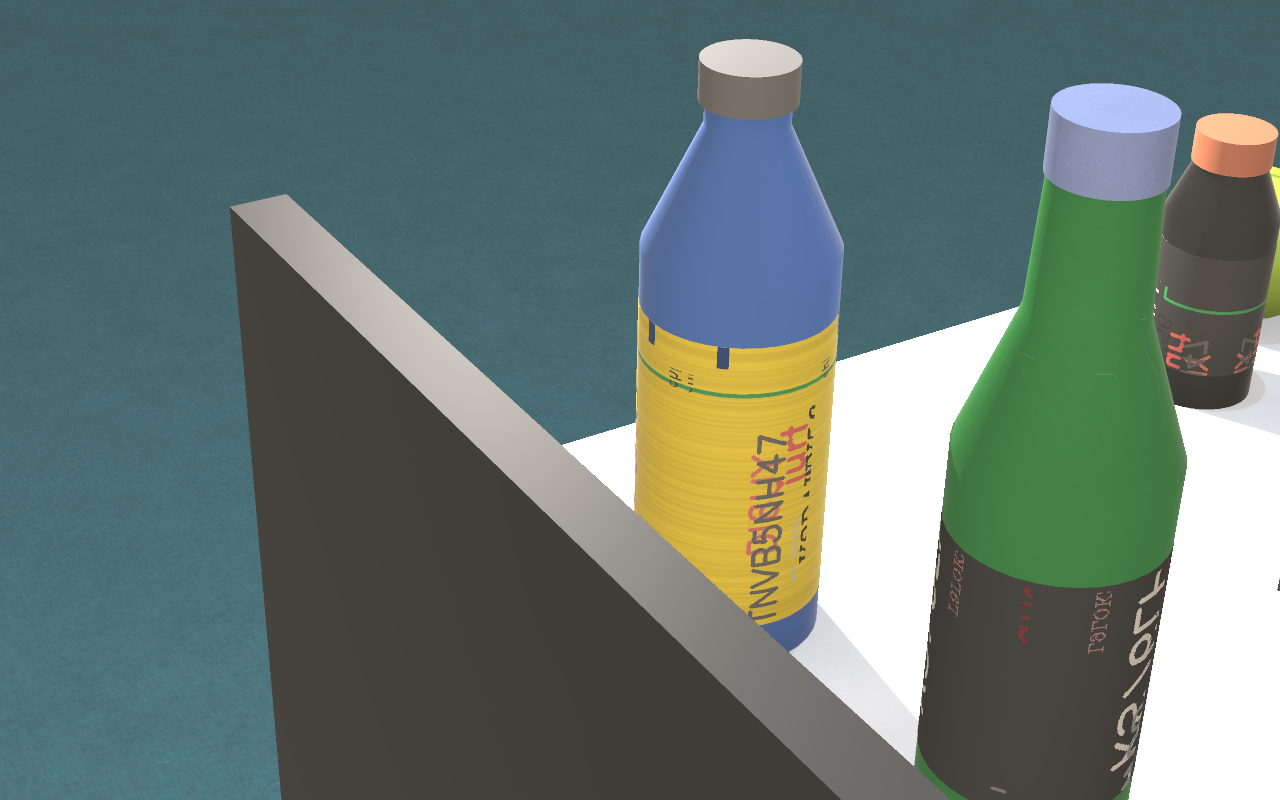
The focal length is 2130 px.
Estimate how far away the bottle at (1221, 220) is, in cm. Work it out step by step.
Actual size ≈ 11.5 cm
Edges: (1202, 408), (1233, 114)
Size in pixels = √((1233 - 1202)² + (408 - 114)²) = 296 px
Distance from the camera = focal length · actual size / size in pixels = 2130 · 11.5 / 296 = 82.8 cm
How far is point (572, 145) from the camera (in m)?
3.253
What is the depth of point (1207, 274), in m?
0.806
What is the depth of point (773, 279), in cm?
61.9
